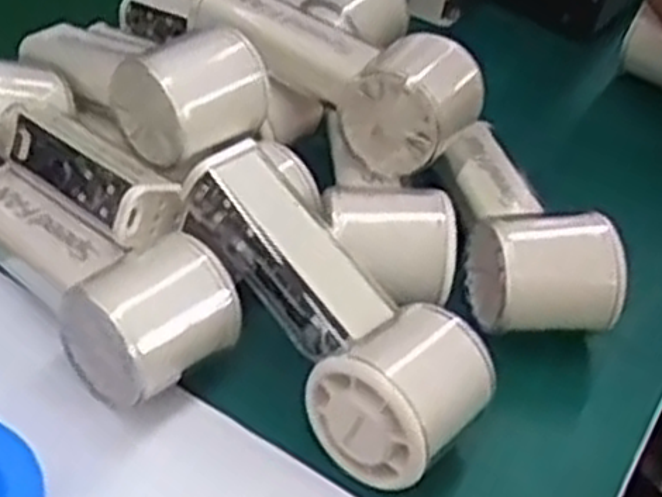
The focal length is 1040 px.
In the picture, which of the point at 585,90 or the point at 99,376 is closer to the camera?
the point at 99,376

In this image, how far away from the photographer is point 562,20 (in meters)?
0.783

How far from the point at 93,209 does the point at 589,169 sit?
14.54 inches

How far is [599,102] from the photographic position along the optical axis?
0.713 metres

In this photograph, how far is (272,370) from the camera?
469 mm

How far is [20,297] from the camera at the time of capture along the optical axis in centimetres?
46.4

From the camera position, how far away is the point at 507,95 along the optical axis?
2.446 feet

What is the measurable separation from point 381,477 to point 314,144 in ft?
0.857

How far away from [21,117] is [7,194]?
1.52 inches

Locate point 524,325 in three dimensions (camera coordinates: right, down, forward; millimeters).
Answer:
(90, 36, 497)

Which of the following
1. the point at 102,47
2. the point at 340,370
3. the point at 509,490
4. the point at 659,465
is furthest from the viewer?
the point at 659,465

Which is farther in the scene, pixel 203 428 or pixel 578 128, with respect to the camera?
pixel 578 128

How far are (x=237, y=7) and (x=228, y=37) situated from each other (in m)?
0.041

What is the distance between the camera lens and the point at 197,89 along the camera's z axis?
519 mm

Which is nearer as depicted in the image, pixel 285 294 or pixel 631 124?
pixel 285 294

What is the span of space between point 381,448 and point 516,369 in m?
0.103

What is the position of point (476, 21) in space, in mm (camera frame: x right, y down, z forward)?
(104, -163, 755)

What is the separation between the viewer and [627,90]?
27.92 inches

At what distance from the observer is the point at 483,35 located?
75.5 cm

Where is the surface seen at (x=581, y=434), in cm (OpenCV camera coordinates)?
(11.2, 8.4, 48.7)

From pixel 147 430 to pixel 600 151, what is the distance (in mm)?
404

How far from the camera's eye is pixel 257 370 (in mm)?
475

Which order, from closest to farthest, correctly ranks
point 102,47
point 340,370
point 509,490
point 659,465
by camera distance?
point 340,370
point 509,490
point 102,47
point 659,465
